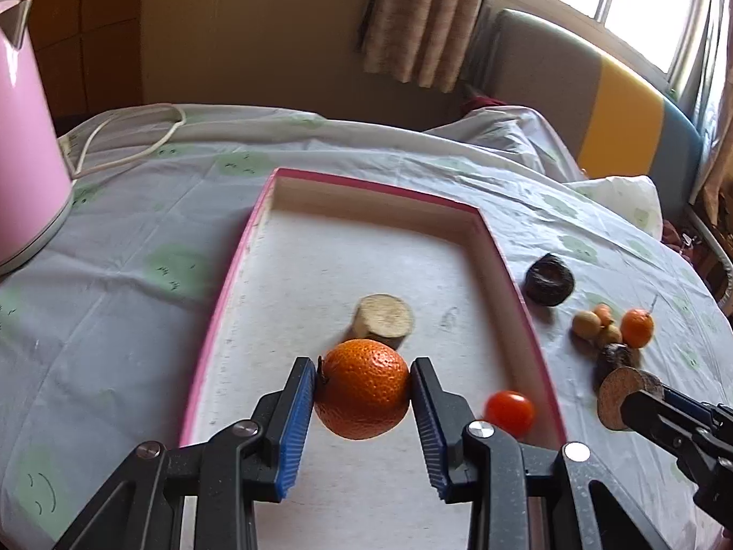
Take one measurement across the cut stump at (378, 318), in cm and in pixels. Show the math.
Physical size ≈ 3.3 cm
Edge pixels: (355, 312), (413, 327)
Size in pixels = √((413 − 355)² + (327 − 312)²) = 60 px
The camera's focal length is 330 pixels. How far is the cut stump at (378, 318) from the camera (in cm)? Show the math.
Distance from the camera = focal length × physical size ÷ size in pixels = 330 × 3.3 ÷ 60 = 18.1 cm
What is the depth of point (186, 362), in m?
0.162
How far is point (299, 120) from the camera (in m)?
0.371
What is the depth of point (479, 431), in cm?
7.5
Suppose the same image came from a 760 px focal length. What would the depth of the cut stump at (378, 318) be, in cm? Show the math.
Distance from the camera = focal length × physical size ÷ size in pixels = 760 × 3.3 ÷ 60 = 41.8 cm
